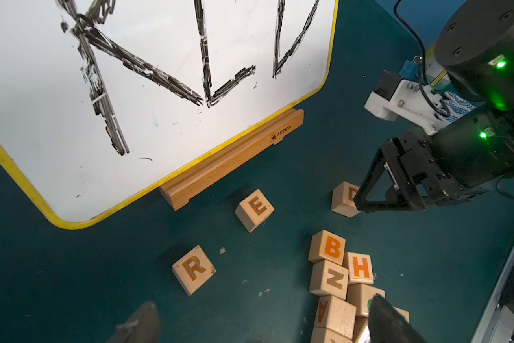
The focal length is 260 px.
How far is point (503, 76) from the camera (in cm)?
16.2
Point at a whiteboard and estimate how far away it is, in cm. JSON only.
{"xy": [112, 30], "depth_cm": 16.7}
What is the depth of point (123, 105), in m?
0.192
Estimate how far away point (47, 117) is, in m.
0.164
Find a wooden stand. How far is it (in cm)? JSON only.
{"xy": [201, 176], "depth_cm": 25.5}
